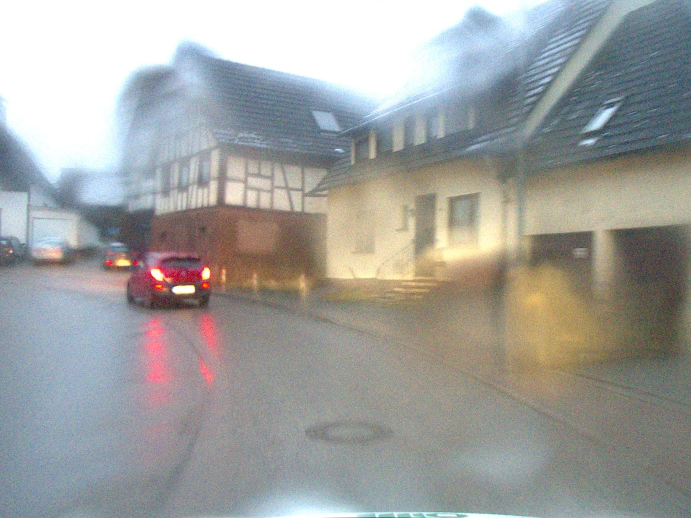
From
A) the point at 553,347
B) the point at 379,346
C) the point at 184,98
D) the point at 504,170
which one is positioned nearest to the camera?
the point at 553,347

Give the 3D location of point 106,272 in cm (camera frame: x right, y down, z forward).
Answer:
(-1280, 68, 3797)

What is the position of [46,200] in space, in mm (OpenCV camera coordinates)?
(-20080, -3755, 47786)

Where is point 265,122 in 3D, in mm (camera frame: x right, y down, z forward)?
(-3152, -5152, 27839)

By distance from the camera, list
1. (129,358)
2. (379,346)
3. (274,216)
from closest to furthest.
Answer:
(129,358), (379,346), (274,216)

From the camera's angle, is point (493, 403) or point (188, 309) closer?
point (493, 403)

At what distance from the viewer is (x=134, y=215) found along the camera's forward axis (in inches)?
1669

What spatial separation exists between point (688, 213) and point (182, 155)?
70.5ft

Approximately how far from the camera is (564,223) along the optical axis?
1493 centimetres

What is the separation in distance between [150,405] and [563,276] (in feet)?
34.5

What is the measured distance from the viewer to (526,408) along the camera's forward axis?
7032 mm

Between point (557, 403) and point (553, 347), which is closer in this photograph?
point (557, 403)

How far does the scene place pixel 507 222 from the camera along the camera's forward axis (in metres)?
16.6

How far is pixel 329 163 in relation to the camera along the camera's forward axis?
2801cm

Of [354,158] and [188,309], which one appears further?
[354,158]

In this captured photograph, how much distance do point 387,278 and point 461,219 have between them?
12.8 ft

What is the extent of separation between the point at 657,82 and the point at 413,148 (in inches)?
328

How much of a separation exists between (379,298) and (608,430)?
16.2 meters

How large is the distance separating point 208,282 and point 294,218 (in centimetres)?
927

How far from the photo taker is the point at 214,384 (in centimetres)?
862

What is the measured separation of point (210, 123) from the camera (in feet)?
87.7

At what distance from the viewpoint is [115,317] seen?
57.2 ft

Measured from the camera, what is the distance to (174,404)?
7.60 m
